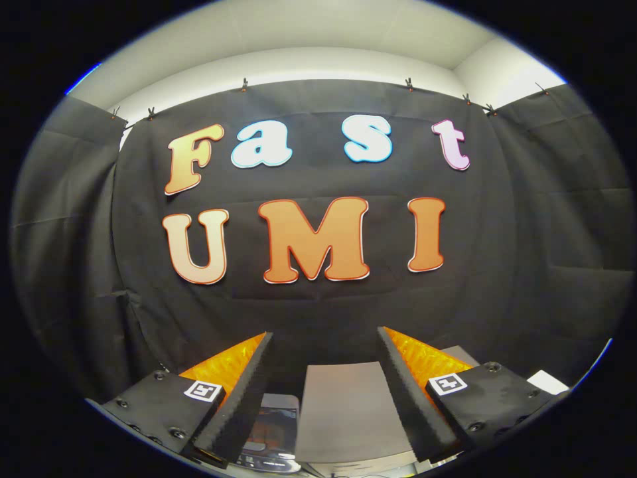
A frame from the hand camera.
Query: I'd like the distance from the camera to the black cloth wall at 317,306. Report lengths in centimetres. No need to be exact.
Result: I'd say 78 cm.
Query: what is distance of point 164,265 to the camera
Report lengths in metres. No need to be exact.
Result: Looks like 0.76 m.
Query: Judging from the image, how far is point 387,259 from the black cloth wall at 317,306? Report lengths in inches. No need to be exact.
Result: About 13 in, straight-line.
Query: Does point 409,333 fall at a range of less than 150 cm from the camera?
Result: yes
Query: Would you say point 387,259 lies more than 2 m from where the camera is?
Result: no
